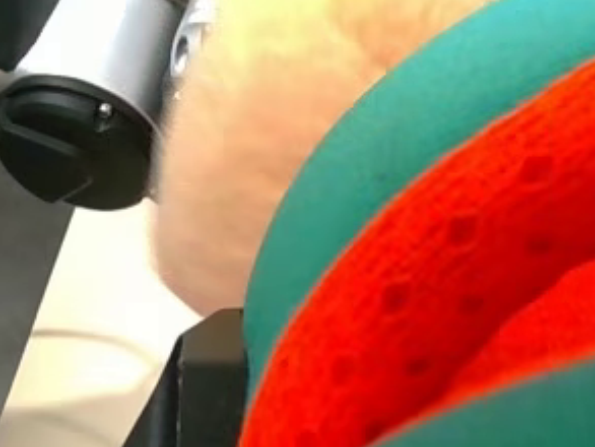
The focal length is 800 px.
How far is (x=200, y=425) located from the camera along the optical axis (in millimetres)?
65

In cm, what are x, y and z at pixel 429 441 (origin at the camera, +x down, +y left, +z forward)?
(1.5, -0.9, 5.4)

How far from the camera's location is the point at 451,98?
6.1cm

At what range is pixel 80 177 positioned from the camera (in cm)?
25.8

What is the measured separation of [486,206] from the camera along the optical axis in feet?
0.190

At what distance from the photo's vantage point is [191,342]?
0.248 ft

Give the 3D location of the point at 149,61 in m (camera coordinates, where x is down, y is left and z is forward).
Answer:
(-0.051, 0.047, 0.253)

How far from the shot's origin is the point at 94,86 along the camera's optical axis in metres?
0.239

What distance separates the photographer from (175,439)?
6.5cm

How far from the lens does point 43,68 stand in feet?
0.797

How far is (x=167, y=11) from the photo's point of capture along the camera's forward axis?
267 mm

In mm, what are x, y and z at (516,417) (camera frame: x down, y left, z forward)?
(13, -14, 53)
